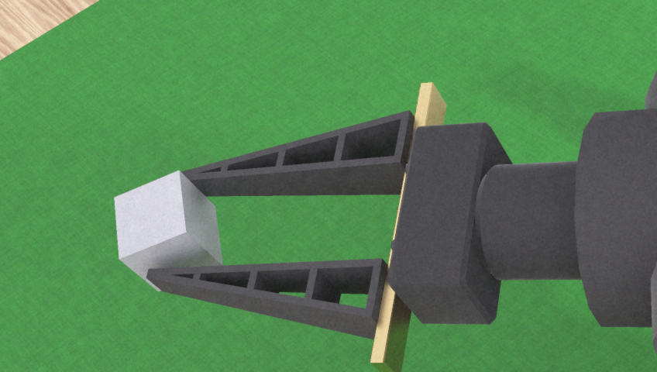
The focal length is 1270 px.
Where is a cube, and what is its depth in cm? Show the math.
Pixel: (166, 226)
Opposite edges: (147, 184), (181, 267)
Size in pixels = sqrt((181 - 147)^2 + (267 - 184)^2) = 90 px
Real size: about 3.9 cm
Depth = focal length * real size / size in pixels = 1270 * 3.9 / 90 = 55.0 cm
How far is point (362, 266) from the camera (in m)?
0.492
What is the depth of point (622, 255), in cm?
43.3
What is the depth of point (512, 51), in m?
0.877
